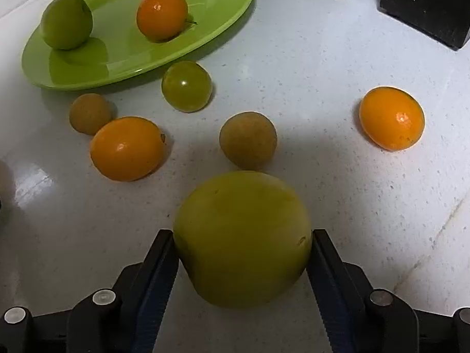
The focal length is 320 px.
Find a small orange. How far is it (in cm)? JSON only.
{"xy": [164, 9], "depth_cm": 20.6}
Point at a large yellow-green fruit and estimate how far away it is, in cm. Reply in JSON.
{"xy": [244, 228], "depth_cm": 9.4}
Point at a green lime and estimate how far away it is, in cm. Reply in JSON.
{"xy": [67, 23], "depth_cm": 21.8}
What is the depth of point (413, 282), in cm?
11.7
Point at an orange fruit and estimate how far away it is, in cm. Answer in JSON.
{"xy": [393, 120], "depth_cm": 14.1}
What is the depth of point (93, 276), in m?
0.133
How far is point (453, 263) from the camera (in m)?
0.118
